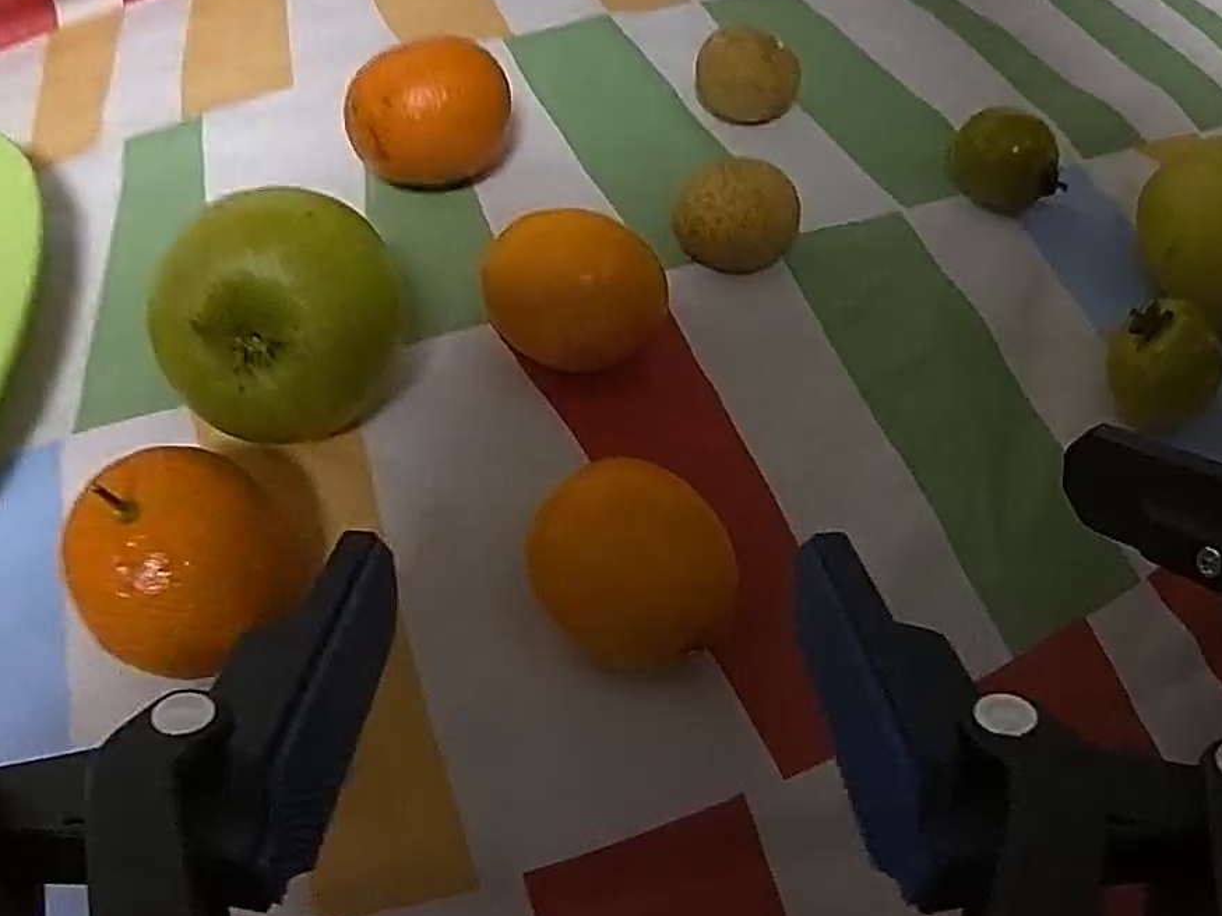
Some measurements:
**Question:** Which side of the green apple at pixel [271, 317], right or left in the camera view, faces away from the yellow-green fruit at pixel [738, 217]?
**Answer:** Left.

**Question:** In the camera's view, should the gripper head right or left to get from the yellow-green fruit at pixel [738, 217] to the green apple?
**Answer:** Left.

